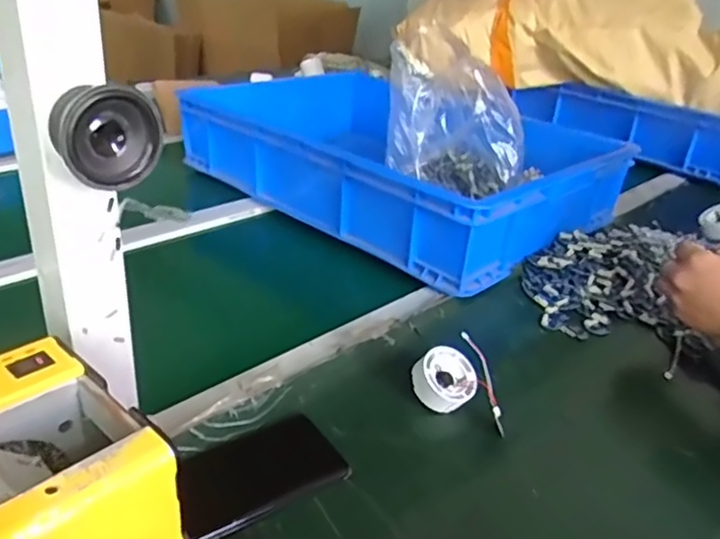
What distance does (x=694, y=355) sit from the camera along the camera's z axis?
0.668m

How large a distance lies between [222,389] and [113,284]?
0.164 meters

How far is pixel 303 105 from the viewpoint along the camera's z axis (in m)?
1.278

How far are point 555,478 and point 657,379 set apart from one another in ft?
0.601

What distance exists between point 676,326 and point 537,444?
0.245 m

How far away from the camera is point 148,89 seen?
1.295 metres

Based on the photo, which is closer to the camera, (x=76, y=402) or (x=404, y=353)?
(x=76, y=402)

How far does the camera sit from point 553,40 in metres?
1.274

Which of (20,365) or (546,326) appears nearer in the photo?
(20,365)

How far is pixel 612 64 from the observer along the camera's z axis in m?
1.277

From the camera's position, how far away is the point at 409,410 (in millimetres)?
555

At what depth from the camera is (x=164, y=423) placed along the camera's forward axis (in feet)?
1.623

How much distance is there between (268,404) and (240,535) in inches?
5.07

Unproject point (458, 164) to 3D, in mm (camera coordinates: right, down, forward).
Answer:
(145, -154, 936)

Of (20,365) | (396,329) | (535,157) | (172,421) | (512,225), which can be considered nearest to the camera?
(20,365)

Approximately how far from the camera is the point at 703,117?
1188 millimetres

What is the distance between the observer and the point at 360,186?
30.72 inches

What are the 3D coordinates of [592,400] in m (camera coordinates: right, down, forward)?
(0.232, 0.132, 0.618)

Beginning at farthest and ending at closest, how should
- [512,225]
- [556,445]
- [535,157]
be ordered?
[535,157] > [512,225] > [556,445]

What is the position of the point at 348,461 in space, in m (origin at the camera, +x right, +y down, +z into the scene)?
(-0.009, 0.150, 0.478)

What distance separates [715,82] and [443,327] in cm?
96.5

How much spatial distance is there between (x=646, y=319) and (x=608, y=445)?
0.233 metres
